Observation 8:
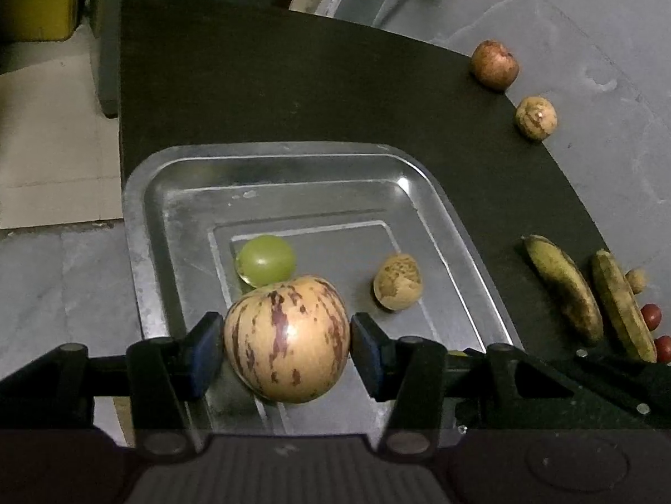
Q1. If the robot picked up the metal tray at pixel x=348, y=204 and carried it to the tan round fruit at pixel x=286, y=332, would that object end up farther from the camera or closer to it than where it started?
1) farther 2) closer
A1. 2

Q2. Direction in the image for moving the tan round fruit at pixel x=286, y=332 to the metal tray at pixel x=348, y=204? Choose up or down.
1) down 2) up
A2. 2

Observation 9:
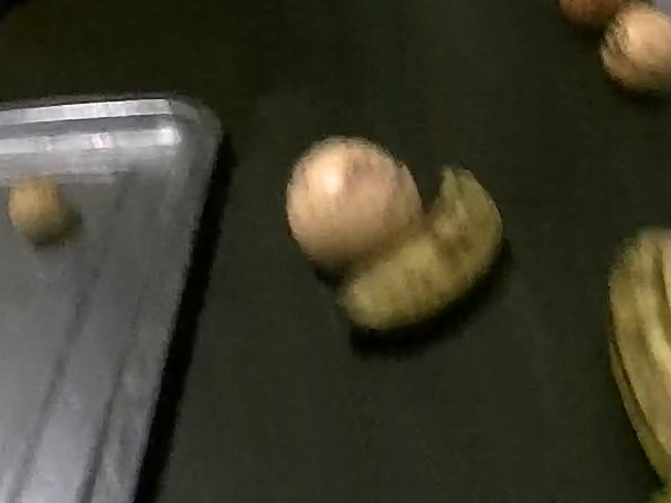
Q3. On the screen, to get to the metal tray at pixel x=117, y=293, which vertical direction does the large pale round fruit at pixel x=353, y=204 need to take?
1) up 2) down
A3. 2

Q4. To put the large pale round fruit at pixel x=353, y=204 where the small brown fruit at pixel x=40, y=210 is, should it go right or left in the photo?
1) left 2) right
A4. 1

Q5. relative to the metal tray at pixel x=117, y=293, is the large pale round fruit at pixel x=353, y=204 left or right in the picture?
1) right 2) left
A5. 1

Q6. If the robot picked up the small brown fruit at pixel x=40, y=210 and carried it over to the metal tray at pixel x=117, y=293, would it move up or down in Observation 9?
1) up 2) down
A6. 2

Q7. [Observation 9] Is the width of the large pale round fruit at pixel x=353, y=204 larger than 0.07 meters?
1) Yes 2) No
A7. 2

